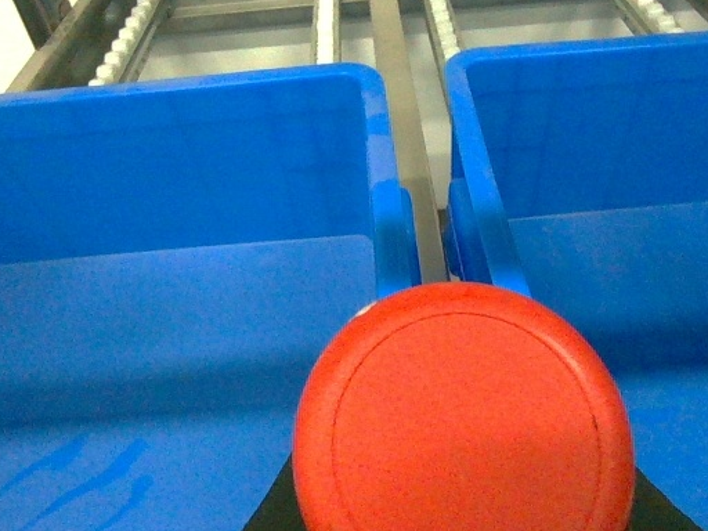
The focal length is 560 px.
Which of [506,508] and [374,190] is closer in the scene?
[506,508]

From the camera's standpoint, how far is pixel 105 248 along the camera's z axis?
1.586 feet

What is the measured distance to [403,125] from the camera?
0.536 metres

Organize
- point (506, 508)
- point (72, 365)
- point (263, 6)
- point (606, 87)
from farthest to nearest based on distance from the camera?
point (263, 6) → point (72, 365) → point (606, 87) → point (506, 508)

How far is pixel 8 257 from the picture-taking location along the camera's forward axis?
48.9cm

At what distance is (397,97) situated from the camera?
58.6cm

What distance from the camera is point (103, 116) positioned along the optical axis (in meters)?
0.386

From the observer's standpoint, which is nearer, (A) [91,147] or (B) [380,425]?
(B) [380,425]

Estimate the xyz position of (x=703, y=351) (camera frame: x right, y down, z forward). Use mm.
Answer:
(251, 63, 386)

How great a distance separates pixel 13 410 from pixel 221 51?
2.473 feet

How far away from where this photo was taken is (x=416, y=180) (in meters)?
0.471

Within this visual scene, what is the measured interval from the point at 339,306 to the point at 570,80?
0.763 ft

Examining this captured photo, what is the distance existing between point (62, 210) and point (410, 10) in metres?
0.654

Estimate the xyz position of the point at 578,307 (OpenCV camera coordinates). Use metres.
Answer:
(0.171, 0.033, 0.416)

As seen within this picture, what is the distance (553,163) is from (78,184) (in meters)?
0.363

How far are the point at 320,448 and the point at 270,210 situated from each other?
1.316 feet

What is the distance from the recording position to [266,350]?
0.418m

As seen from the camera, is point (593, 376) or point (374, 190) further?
point (374, 190)

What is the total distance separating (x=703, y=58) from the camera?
1.187ft

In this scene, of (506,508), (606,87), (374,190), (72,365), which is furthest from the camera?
(72,365)

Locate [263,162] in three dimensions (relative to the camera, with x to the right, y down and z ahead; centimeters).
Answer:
(-6.6, -7.6, 41.5)

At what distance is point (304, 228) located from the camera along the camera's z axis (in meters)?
0.468

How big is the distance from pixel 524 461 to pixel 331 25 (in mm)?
822
